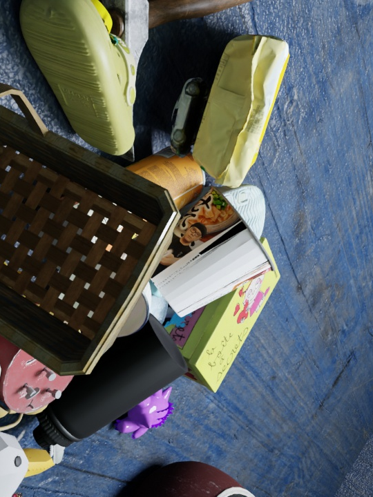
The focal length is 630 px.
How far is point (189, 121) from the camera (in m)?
0.70
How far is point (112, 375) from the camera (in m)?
0.73
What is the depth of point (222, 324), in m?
0.91
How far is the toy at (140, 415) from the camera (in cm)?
98.3
